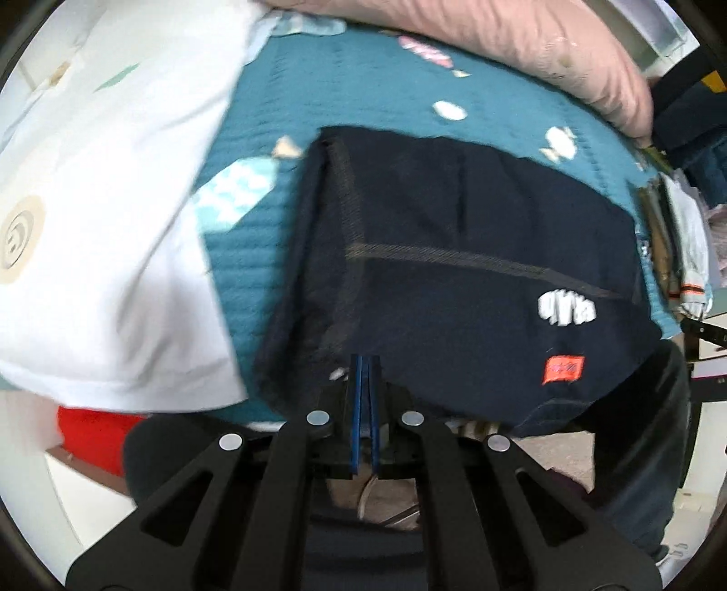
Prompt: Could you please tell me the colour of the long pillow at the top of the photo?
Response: The long pillow is pink.

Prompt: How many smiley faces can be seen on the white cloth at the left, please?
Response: One smiley face

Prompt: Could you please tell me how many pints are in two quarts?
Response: Four pints

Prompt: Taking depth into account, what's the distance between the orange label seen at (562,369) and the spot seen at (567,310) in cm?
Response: 6.3

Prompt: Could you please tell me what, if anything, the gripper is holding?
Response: Nothing

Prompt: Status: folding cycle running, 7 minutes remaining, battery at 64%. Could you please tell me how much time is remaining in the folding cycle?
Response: 7 minutes

